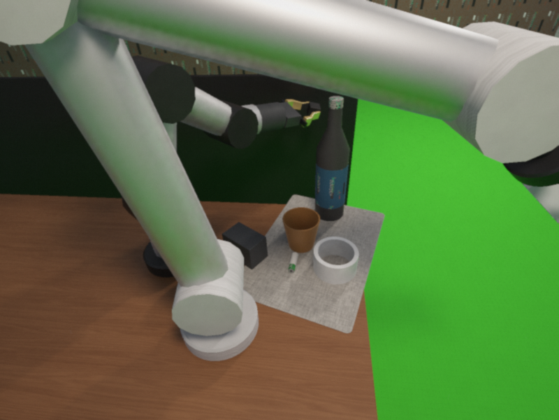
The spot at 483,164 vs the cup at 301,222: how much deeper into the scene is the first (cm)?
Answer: 156.6 cm.
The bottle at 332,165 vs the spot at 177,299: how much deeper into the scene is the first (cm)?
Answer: 25.5 cm.
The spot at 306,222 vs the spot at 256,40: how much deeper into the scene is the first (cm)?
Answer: 49.5 cm.
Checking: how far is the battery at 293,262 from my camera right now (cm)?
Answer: 70.4 cm.
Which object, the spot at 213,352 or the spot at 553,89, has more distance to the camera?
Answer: The spot at 213,352.
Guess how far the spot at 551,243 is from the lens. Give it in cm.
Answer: 168.9 cm.
